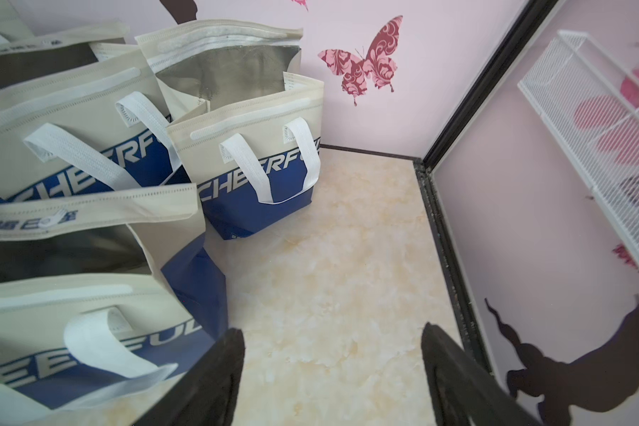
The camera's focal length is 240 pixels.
In this picture, the white handle located at (235, 145) is left of the gripper or right? Answer: From what I can see, left.
How far forward along the gripper's pointing direction does the white handle located at (235, 145) sit relative to the gripper's fingertips? Use millimeters. Answer: 225 mm.
How far must the jaws travel forward to reach the level of the bag located at (67, 312)? Use millimeters. Answer: Around 66 mm forward.
Q: lateral offset of the bag located at (67, 312) from the end effector's fingertips. Use millimeters. Answer: Just about 207 mm to the left.
